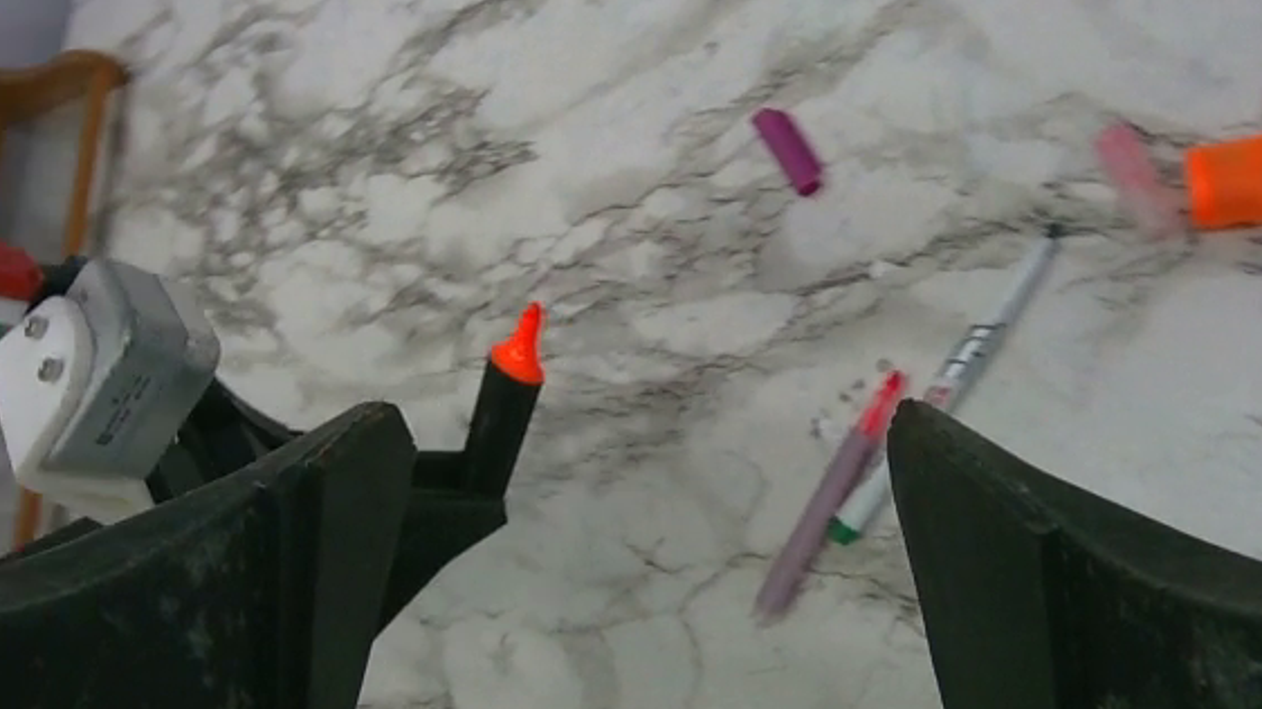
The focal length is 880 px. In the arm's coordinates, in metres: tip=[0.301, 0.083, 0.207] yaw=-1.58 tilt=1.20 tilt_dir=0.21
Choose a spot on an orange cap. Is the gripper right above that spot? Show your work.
Orange cap: at (1249, 180)
Going straight down, the gripper lands at: (935, 487)
Gap right in the picture: about 0.108 m
Gap up in the picture: about 0.085 m
Picture right, in the arm's axes = (cos(yaw), sin(yaw)) = (cos(-1.58), sin(-1.58)) = (-0.009, -1.000)
Picture up, in the arm's axes = (-sin(yaw), cos(yaw)) = (1.000, -0.009)
Move = gap right * picture right + gap up * picture up = 0.108 * (-0.009, -1.000) + 0.085 * (1.000, -0.009) = (0.084, -0.109) m
Goal = tip + move = (0.301, 0.083) + (0.084, -0.109) = (0.385, -0.026) m
Distance to move = sqrt(0.084^2 + (-0.109)^2) = 0.138 m
Lined up (within 0.02 m)? 0.138 >= 0.02, so no
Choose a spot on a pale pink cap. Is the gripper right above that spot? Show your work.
Pale pink cap: at (1132, 178)
Going straight down, the gripper lands at: (935, 487)
Gap right in the picture: about 0.077 m
Gap up in the picture: about 0.099 m
Picture right, in the arm's axes = (cos(yaw), sin(yaw)) = (cos(-1.58), sin(-1.58)) = (-0.009, -1.000)
Picture up, in the arm's axes = (-sin(yaw), cos(yaw)) = (1.000, -0.009)
Move = gap right * picture right + gap up * picture up = 0.077 * (-0.009, -1.000) + 0.099 * (1.000, -0.009) = (0.098, -0.078) m
Goal = tip + move = (0.301, 0.083) + (0.098, -0.078) = (0.399, 0.005) m
Distance to move = sqrt(0.098^2 + (-0.078)^2) = 0.125 m
Lined up (within 0.02 m)? 0.125 >= 0.02, so no
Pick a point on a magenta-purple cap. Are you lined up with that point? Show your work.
Magenta-purple cap: at (787, 149)
Going straight down, the gripper lands at: (935, 487)
Gap right in the picture: about -0.045 m
Gap up in the picture: about 0.136 m
Picture right, in the arm's axes = (cos(yaw), sin(yaw)) = (cos(-1.58), sin(-1.58)) = (-0.009, -1.000)
Picture up, in the arm's axes = (-sin(yaw), cos(yaw)) = (1.000, -0.009)
Move = gap right * picture right + gap up * picture up = -0.045 * (-0.009, -1.000) + 0.136 * (1.000, -0.009) = (0.136, 0.044) m
Goal = tip + move = (0.301, 0.083) + (0.136, 0.044) = (0.437, 0.127) m
Distance to move = sqrt(0.136^2 + 0.044^2) = 0.143 m
Lined up (within 0.02 m)? 0.143 >= 0.02, so no
